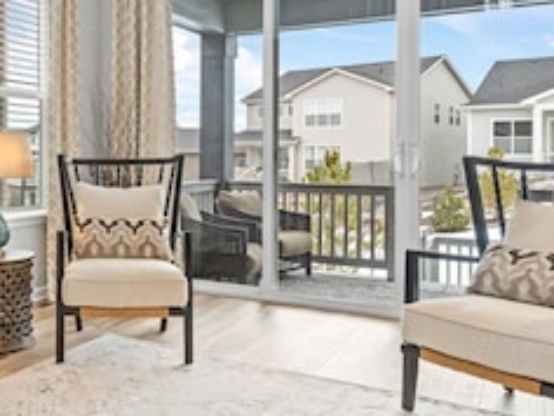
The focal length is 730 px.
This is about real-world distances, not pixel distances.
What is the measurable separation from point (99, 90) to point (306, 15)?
1529mm

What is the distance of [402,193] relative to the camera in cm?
475

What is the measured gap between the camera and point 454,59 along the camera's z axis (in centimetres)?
464

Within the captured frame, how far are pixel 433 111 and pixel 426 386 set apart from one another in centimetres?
184

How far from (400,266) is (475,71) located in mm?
1246

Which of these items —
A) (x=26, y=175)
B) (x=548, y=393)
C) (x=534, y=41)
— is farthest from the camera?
(x=534, y=41)

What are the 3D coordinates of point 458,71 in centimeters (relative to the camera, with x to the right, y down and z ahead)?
(102, -82, 464)

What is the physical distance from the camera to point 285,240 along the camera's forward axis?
510 centimetres

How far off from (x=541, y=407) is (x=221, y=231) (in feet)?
8.05

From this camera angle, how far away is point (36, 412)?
2.74 metres

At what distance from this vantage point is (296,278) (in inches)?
203

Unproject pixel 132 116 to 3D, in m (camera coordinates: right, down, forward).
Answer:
(-1.00, -0.63, 4.94)

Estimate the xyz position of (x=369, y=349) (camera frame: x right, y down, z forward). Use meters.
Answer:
(0.43, 0.71, 4.06)

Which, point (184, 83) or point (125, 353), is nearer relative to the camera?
point (125, 353)

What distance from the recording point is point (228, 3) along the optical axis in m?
5.09

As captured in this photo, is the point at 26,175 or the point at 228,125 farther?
the point at 228,125

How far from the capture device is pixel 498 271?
3.18 meters

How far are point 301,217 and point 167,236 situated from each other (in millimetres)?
1309

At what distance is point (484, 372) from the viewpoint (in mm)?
2864

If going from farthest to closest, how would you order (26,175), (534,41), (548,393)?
(534,41), (26,175), (548,393)

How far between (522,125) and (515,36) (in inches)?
19.9

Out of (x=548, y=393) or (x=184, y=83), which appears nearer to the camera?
(x=548, y=393)

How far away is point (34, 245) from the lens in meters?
4.54
